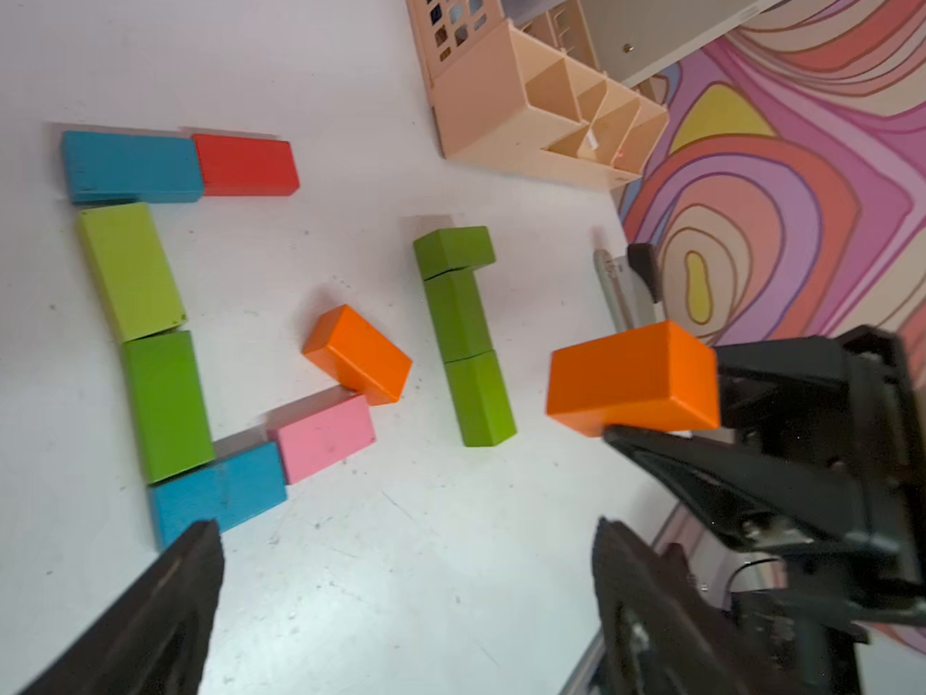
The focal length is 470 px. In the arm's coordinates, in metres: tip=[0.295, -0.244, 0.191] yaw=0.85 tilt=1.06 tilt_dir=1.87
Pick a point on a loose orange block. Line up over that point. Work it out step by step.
Loose orange block: at (358, 352)
Going straight down, the gripper lands at: (152, 511)
Offset right in the picture ≈ 0.094 m
Offset up in the picture ≈ 0.076 m
Picture right, in the arm's axes = (cos(yaw), sin(yaw)) = (cos(0.85), sin(0.85)) = (0.660, 0.751)
Picture up, in the arm's axes = (-sin(yaw), cos(yaw)) = (-0.751, 0.660)
Move = offset right × picture right + offset up × picture up = 0.094 × (0.660, 0.751) + 0.076 × (-0.751, 0.660) = (0.005, 0.121) m
Target = tip + move = (0.295, -0.244) + (0.005, 0.121) = (0.300, -0.123) m
Length of the move = √(0.005² + 0.121²) = 0.121 m
Lined up to begin with (within 0.02 m)? 0.121 ≥ 0.02, so no
